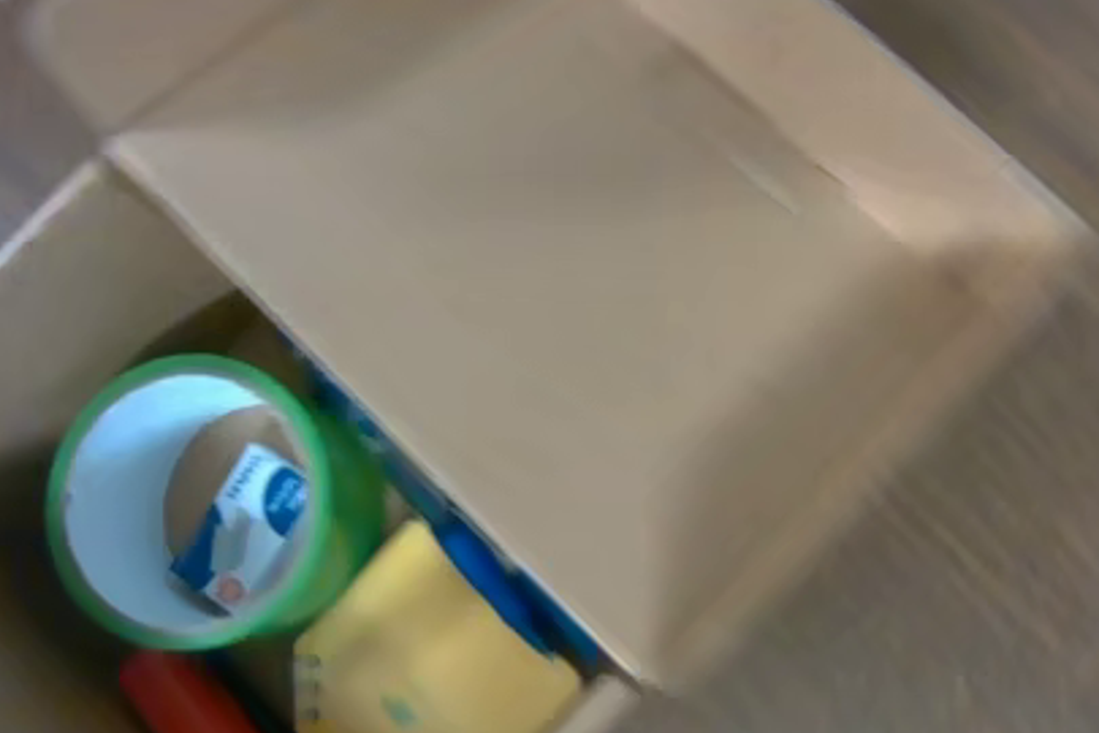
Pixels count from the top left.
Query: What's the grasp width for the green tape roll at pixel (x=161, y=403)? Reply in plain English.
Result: The green tape roll at pixel (x=161, y=403) has a width of 3.7 inches.
